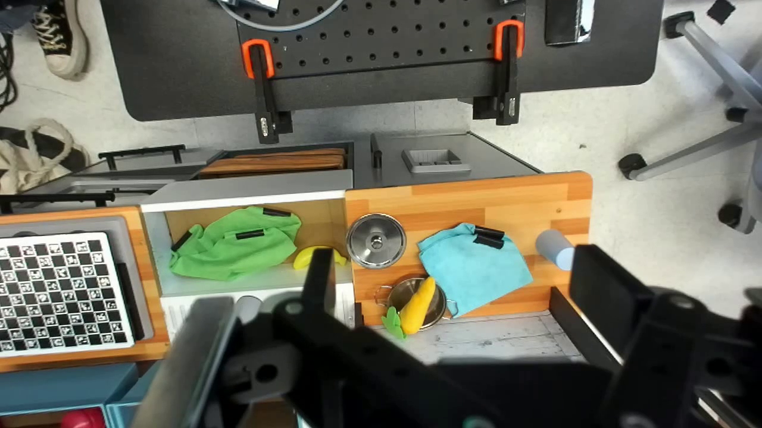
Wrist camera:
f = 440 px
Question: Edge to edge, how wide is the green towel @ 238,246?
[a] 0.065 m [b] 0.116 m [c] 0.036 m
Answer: [b] 0.116 m

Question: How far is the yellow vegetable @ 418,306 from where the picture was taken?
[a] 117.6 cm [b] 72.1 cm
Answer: [b] 72.1 cm

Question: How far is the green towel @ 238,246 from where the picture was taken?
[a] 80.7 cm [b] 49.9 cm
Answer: [a] 80.7 cm

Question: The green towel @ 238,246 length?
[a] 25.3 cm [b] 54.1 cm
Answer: [a] 25.3 cm

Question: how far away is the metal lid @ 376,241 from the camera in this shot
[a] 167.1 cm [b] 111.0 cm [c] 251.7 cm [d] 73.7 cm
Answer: [d] 73.7 cm

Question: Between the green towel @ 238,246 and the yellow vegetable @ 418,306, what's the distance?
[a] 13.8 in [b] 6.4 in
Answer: [a] 13.8 in

